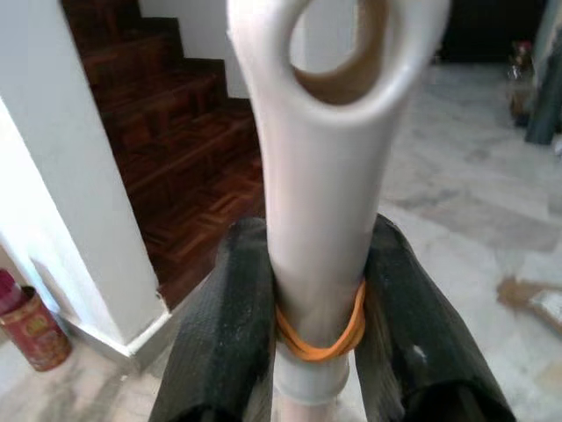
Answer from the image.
Looking at this photo, what's the depth of the spot at pixel 529,408? Give it in cm. Answer: 79.6 cm
Pick the farther one: the spot at pixel 331,315 or the spot at pixel 40,125. Answer: The spot at pixel 40,125
What's the range from the camera to the spot at pixel 45,327? Give it in cm. Answer: 90.3 cm
How far is the spot at pixel 33,276 from me, looking through this camera? Give it in cm. Answer: 94.9 cm
Between the spot at pixel 304,320 and the spot at pixel 75,394, which is nearer the lens? Answer: The spot at pixel 304,320
